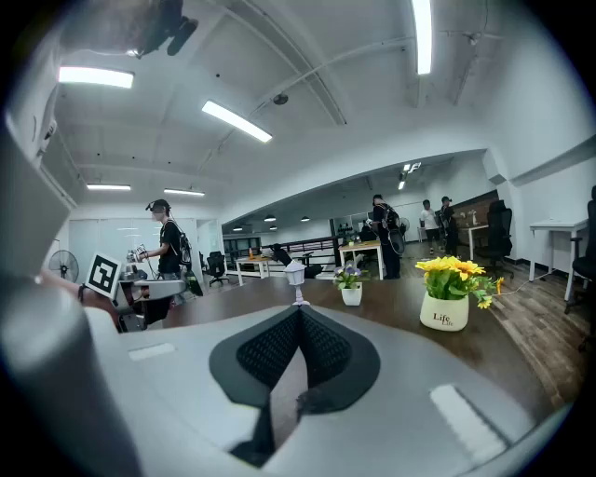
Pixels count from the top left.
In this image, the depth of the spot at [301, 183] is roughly 3116 millimetres.
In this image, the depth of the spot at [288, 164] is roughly 3236 millimetres.
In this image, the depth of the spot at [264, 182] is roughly 3719 millimetres.
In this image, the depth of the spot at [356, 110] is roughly 2051 millimetres.
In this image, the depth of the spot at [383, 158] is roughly 2098 millimetres.
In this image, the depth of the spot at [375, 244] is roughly 2395 millimetres.
